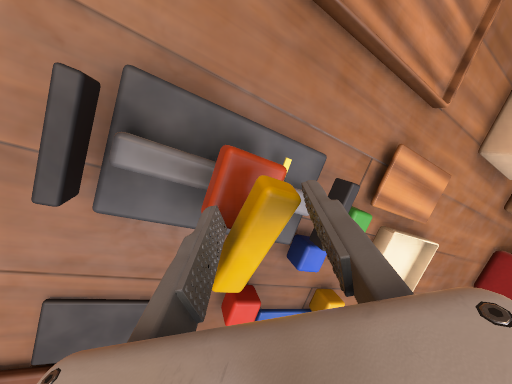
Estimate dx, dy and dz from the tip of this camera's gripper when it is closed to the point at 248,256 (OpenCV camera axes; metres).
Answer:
(-0.010, 0.037, -0.014)

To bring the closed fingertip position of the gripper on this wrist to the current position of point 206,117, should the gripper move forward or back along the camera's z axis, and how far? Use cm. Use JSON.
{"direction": "forward", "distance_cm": 4.5}

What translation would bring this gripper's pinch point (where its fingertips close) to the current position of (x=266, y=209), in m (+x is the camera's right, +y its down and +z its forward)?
(0.002, 0.003, -0.033)

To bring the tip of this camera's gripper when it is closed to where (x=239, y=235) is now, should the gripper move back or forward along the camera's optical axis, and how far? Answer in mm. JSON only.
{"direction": "back", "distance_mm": 22}

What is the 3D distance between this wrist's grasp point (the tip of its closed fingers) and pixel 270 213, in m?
0.032

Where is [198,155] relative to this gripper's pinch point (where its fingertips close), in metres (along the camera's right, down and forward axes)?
(-0.064, -0.045, 0.053)

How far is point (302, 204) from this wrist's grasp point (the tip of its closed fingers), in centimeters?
10.3

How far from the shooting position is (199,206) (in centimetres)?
21.5

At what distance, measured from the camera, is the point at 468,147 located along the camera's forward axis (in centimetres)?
41.2

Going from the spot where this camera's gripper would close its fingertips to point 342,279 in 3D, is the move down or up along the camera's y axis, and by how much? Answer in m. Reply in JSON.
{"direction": "down", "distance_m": 0.026}

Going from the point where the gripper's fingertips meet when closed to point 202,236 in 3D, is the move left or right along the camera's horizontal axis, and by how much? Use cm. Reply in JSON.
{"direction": "left", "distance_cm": 3.4}

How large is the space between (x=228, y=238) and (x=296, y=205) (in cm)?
5.6

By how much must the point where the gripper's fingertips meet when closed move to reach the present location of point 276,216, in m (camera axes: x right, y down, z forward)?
(0.008, 0.008, -0.028)

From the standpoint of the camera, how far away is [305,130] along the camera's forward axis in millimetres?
264

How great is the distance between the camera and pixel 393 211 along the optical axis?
13.64 inches

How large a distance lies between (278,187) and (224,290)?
9.4 cm

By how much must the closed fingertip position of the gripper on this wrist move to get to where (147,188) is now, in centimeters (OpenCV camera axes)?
(-11.3, -1.1, 4.5)

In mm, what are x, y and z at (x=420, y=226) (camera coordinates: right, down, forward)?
(376, 79, 436)

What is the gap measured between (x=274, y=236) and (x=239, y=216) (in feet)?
0.089

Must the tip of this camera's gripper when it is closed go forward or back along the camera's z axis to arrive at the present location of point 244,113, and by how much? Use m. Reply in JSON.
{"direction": "forward", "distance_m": 0.083}
